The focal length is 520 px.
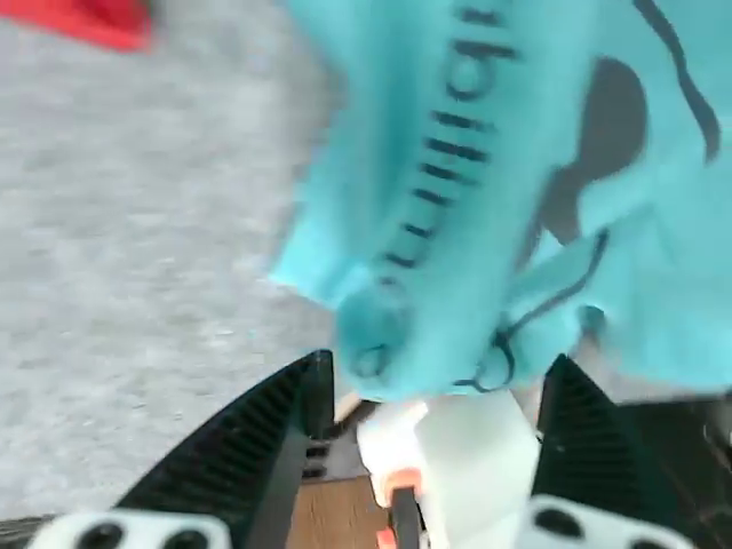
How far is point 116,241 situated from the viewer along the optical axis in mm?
157

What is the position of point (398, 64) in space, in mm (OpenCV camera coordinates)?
(12, -55, 139)

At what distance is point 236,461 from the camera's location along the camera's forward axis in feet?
0.296

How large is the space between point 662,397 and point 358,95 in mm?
241

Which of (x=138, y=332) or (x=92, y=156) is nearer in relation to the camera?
(x=92, y=156)

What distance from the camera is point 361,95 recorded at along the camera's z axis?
0.467ft

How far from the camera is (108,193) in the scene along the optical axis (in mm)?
147

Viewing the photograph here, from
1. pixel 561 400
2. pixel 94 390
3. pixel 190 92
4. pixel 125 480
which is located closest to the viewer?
pixel 561 400

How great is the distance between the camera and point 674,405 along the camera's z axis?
0.930ft

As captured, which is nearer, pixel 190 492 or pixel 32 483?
pixel 190 492

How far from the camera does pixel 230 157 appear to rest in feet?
0.483

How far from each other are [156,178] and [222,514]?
99 millimetres

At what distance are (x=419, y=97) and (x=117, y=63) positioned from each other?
0.250 feet

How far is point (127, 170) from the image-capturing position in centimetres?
14.4

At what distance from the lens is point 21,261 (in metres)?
0.155

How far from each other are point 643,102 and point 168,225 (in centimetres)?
14.6

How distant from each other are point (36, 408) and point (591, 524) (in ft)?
0.634

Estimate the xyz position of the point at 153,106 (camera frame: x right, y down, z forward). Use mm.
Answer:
(-51, -42, 135)

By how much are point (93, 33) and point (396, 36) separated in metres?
0.071

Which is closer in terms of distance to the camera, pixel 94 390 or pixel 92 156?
pixel 92 156

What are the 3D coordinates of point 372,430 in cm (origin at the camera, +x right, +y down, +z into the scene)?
(0.8, 6.8, 21.9)

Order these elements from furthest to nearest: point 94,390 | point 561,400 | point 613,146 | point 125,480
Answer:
point 125,480 → point 94,390 → point 613,146 → point 561,400

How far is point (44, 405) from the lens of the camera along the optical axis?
7.57 inches
